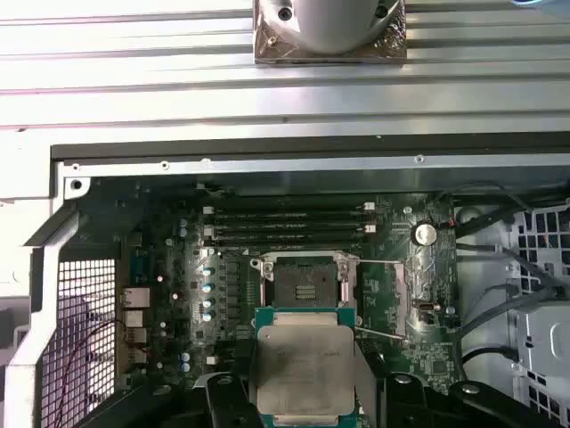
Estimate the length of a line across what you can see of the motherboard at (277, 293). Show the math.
True span ≈ 28.4 cm
Endpoints: (149, 293), (458, 293)
Span in the image = 458 − 149 = 309 px
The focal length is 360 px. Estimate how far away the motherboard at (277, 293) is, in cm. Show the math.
Depth = focal length × true span / span in the image = 360 × 28.4 / 309 = 33.1 cm
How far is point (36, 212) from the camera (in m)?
0.195
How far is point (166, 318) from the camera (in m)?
0.332
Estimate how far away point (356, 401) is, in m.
0.159
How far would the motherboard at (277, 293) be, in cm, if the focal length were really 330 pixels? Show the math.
Depth = focal length × true span / span in the image = 330 × 28.4 / 309 = 30.3 cm
